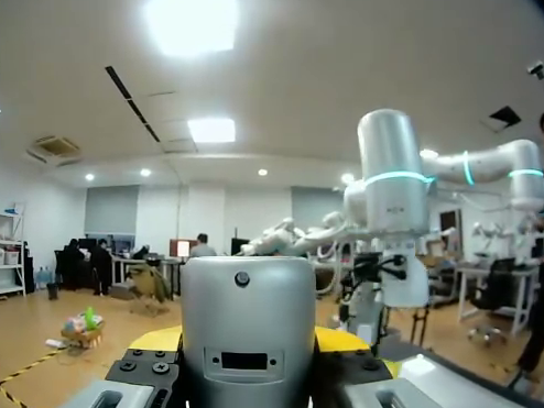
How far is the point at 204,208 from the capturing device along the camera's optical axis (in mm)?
4649

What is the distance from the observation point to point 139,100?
2124 mm

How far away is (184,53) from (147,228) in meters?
3.839

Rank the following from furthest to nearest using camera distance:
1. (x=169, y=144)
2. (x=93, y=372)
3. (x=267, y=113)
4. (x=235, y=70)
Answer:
1. (x=169, y=144)
2. (x=267, y=113)
3. (x=235, y=70)
4. (x=93, y=372)

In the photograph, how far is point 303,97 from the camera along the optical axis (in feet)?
7.818

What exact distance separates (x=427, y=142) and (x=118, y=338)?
493.9cm

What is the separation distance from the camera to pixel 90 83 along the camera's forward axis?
62.11 inches

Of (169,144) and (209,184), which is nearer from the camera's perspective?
(169,144)

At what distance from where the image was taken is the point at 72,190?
3932 mm

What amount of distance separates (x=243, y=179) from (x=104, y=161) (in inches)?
112.02

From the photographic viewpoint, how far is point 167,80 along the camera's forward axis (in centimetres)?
191.5

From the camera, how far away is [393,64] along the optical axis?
1.661 metres

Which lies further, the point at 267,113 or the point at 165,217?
the point at 165,217

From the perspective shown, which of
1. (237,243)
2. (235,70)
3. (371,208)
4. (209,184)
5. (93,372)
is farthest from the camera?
(209,184)

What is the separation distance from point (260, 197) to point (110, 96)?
347.8cm

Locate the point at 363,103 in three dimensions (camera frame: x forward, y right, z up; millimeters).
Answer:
(2381, 1069, 1174)

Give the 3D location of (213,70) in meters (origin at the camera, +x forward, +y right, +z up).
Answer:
(1.890, -0.519, 1.270)

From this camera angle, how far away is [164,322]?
2575 millimetres

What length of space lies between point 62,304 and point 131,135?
2921 millimetres

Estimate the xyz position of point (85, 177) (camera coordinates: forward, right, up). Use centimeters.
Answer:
(381.8, -395.9, 69.9)

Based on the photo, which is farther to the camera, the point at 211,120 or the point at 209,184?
the point at 209,184

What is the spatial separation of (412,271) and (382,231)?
6.6 centimetres

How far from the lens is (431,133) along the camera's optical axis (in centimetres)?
273.3
